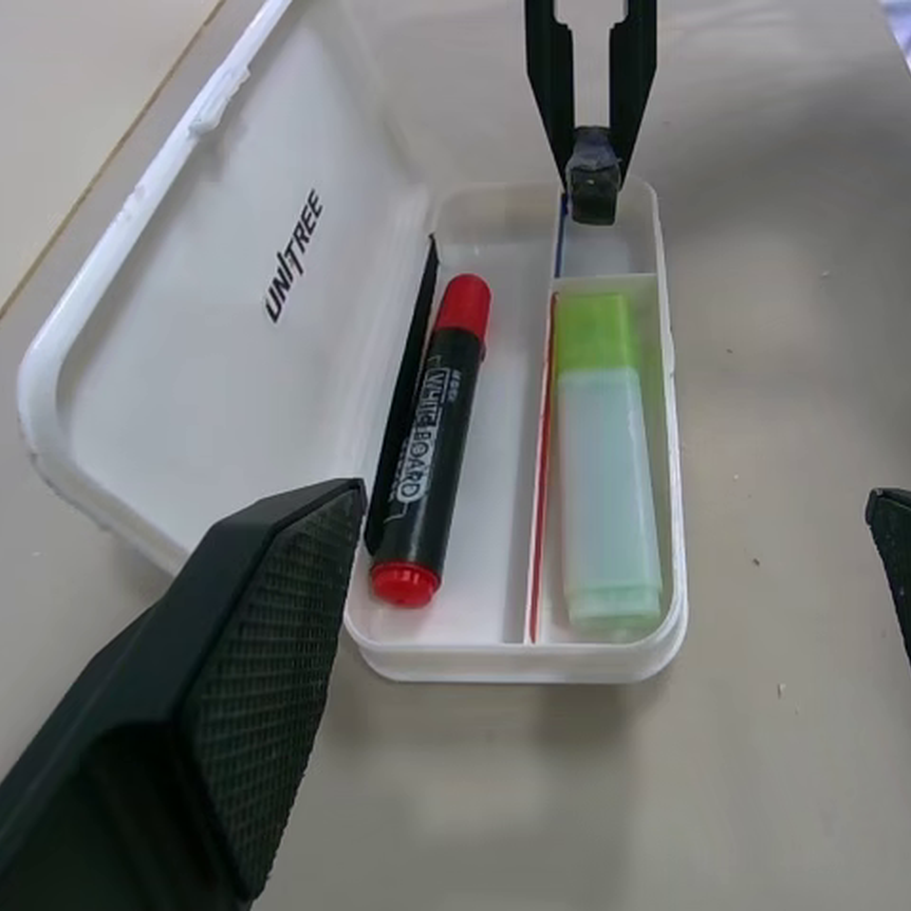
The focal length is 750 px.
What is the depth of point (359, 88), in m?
0.239
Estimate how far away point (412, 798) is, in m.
0.169
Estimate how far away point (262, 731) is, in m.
0.070
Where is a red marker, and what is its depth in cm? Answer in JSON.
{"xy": [407, 570], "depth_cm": 18.6}
